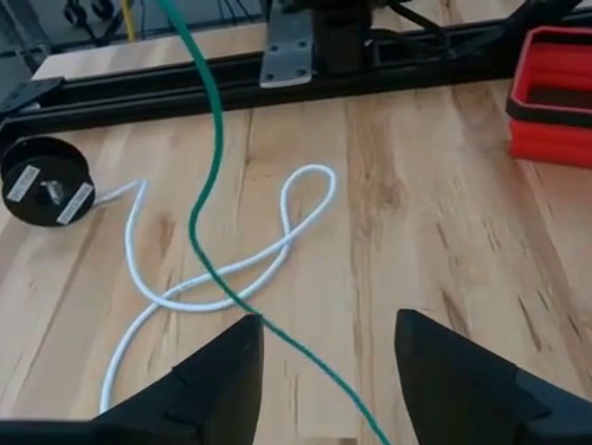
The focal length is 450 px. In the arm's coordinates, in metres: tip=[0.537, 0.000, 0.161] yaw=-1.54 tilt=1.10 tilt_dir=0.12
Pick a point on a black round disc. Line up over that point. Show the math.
Black round disc: pixel (45, 188)
Spot straight below the gripper: below the picture
Offset right in the picture ≈ -0.230 m
Offset up in the picture ≈ 0.222 m
Picture right, in the arm's axes = (cos(yaw), sin(yaw)) = (cos(-1.54), sin(-1.54)) = (0.031, -1.000)
Picture up, in the arm's axes = (-sin(yaw), cos(yaw)) = (1.000, 0.031)
Move = offset right × picture right + offset up × picture up = -0.230 × (0.031, -1.000) + 0.222 × (1.000, 0.031) = (0.215, 0.237) m
New position = tip + move = (0.537, 0.000) + (0.215, 0.237) = (0.752, 0.237) m
Length of the move = √(0.215² + 0.237²) = 0.320 m
Lined up to begin with (within 0.02 m)? 0.320 ≥ 0.02, so no
